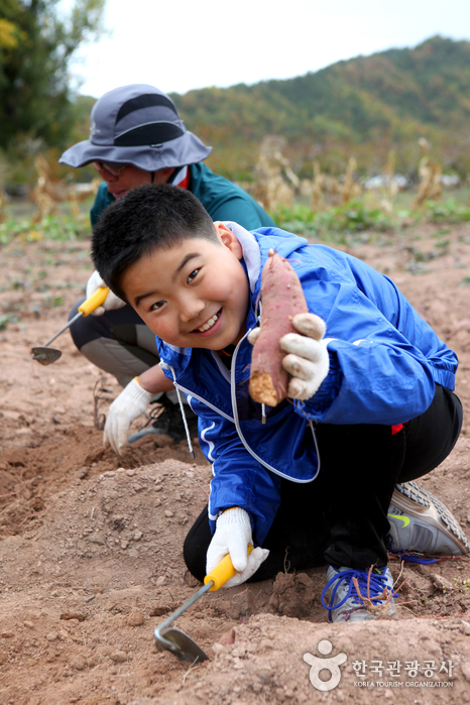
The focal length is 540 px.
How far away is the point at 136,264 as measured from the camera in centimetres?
123

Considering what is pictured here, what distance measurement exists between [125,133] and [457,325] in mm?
2235

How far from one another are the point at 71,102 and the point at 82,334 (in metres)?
17.9

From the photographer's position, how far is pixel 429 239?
5895 millimetres

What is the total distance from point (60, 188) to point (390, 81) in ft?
106

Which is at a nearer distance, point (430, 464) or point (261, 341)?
point (261, 341)

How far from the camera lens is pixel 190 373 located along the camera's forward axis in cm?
154

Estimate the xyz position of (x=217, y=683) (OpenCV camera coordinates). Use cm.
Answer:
(-3, 61, 99)

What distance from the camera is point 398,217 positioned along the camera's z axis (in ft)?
24.4

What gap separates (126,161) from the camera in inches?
83.4

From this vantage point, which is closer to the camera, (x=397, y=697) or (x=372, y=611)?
(x=397, y=697)

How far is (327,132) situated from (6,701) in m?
32.7

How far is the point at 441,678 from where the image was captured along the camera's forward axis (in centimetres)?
97

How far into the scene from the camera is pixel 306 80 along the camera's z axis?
35969 mm

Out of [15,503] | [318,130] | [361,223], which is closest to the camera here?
[15,503]

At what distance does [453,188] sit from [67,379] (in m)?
14.6

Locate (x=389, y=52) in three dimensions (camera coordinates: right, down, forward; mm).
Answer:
(11360, -21981, 39312)

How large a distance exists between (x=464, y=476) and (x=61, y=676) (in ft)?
4.68

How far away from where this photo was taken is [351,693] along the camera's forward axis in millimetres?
948

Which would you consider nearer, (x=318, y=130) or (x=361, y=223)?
(x=361, y=223)

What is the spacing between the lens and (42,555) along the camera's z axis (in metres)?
1.73

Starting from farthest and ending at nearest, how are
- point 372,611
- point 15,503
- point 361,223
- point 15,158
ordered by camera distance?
point 15,158, point 361,223, point 15,503, point 372,611

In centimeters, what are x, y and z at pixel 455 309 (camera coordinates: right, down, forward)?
(144, -28, 351)
